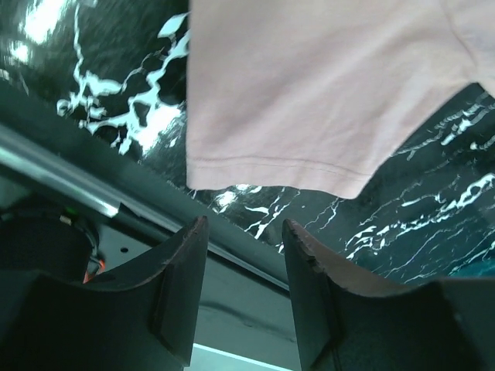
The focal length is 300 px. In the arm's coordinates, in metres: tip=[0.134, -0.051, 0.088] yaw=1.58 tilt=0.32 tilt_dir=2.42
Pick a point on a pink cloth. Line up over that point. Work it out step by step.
Pink cloth: pixel (308, 90)
Where the gripper would land: (221, 150)
Error right in the image ≈ 0.061 m
Error up in the image ≈ 0.037 m
Image right, in the arm's axes = (cos(yaw), sin(yaw)) = (cos(1.58), sin(1.58)) = (-0.009, 1.000)
Image up, in the arm's axes = (-sin(yaw), cos(yaw)) = (-1.000, -0.009)
Move = error right × image right + error up × image up = 0.061 × (-0.009, 1.000) + 0.037 × (-1.000, -0.009) = (-0.038, 0.061) m
Target = tip + move = (0.134, -0.051) + (-0.038, 0.061) = (0.096, 0.010) m
Length of the move = √((-0.038)² + 0.061²) = 0.072 m
Lined up before the move (within 0.02 m)? 0.072 ≥ 0.02, so no
